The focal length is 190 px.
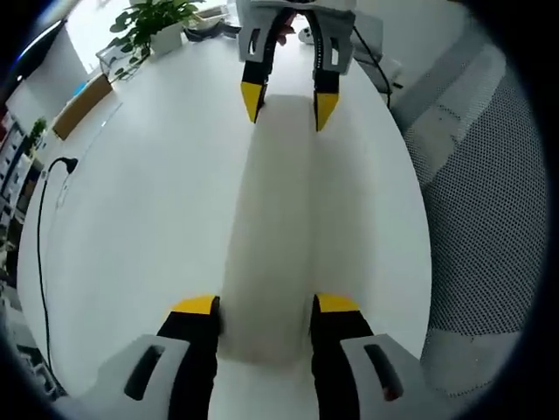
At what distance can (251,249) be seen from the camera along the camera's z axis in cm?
10.0

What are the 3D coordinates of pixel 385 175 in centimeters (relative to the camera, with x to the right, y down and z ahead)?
(11.2, -3.6, 15.8)

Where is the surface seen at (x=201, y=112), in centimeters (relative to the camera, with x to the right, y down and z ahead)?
(-9.8, -13.4, 21.2)

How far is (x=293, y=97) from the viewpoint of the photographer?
17.1cm

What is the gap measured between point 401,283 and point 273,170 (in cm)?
13.6

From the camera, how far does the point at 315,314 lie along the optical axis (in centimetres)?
8.6

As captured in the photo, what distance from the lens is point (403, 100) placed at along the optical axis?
0.184 meters

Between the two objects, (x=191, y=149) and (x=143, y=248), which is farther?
(x=191, y=149)

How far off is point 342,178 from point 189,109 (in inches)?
8.90

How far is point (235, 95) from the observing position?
0.223 m

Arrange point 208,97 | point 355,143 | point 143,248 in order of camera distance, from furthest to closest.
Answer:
point 208,97 → point 355,143 → point 143,248

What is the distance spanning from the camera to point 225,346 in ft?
0.260

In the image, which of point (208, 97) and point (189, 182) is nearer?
point (189, 182)

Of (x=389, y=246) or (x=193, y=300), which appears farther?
(x=389, y=246)

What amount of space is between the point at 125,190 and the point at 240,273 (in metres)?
0.185

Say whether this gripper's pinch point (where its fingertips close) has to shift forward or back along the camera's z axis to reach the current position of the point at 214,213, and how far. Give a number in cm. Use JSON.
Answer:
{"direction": "forward", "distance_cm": 2.5}

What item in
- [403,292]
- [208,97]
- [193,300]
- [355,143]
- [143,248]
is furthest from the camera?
[208,97]

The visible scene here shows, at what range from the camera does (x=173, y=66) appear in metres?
0.342

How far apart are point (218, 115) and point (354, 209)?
19.1cm

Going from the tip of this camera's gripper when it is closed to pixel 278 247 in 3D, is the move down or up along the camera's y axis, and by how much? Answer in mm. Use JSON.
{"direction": "up", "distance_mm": 31}

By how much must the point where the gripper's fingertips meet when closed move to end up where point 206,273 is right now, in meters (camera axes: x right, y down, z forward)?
(-0.048, -0.003, 0.005)

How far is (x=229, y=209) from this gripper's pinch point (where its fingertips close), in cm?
6.7

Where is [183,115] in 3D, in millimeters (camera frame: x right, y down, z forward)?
(-127, -137, 215)

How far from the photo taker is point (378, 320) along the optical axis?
4.20 inches

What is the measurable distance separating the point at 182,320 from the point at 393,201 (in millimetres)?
184

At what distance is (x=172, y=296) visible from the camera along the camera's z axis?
0.399 feet

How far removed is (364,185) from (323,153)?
0.050 metres
